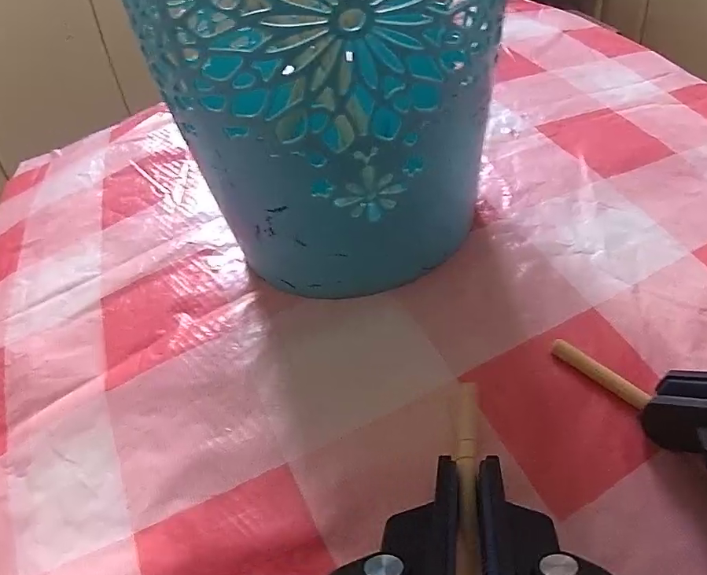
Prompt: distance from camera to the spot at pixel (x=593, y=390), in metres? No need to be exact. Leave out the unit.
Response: 0.13

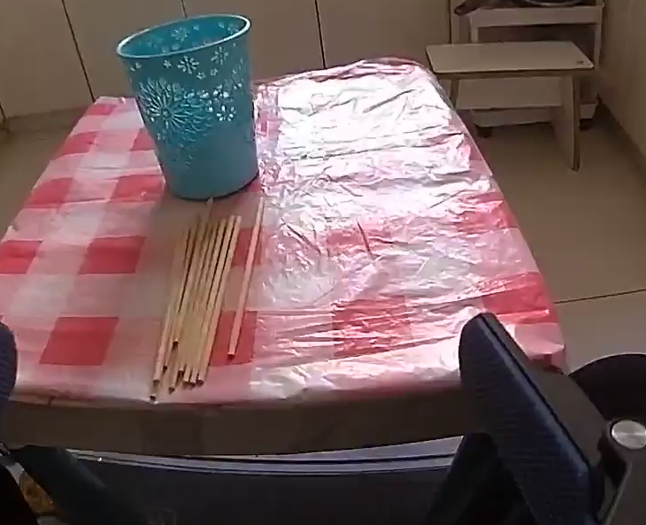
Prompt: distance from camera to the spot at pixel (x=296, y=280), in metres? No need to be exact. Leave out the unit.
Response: 0.45

